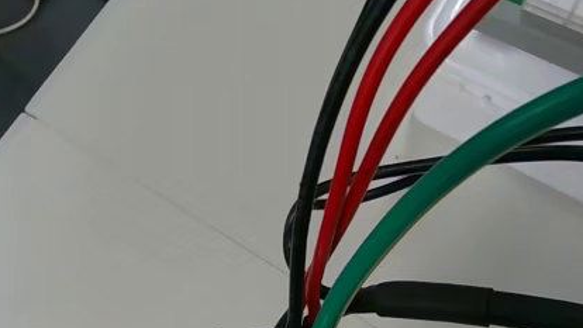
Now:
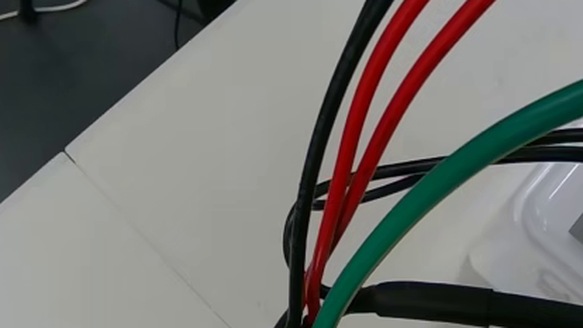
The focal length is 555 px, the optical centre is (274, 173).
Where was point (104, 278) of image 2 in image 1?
[85, 211]
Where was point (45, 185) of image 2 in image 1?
[13, 144]
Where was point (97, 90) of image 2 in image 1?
hidden
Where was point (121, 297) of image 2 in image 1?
[104, 224]
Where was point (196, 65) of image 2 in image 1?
[129, 7]
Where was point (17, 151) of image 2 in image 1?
out of view
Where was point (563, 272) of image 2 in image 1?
[479, 77]
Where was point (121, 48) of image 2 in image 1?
hidden
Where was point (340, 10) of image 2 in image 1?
out of view
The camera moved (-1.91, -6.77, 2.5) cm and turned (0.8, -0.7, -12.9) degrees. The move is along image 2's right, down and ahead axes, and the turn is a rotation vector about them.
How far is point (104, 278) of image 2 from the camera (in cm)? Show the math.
Same point in image 1: (85, 211)
Lens distortion: small
Without the rotation = (85, 211) rotated by (-0.8, 0.7, 12.9) degrees = (88, 176)
Shift in y = 176 - 278 = -102 px
Pixels from centre = 176 - 173 = 3 px
Depth = (focal length * move down - pixels from centre * move ahead) / shift = (555 * (-6.77) - 3 * 2.5) / (-102) = (-3757.35 - 7.5) / (-102) = -3764.85 / (-102) = 36.9 cm
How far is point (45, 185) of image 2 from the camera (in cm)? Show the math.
Same point in image 1: (13, 144)
Lens distortion: small
Without the rotation = (13, 144) rotated by (-0.8, 0.7, 12.9) degrees = (34, 95)
Shift in y = 95 - 185 = -90 px
Pixels from centre = 95 - 173 = -78 px
Depth = (focal length * move down - pixels from centre * move ahead) / shift = (555 * (-6.77) - (-78) * 2.5) / (-90) = (-3757.35 - (-195)) / (-90) = -3562.35 / (-90) = 39.6 cm
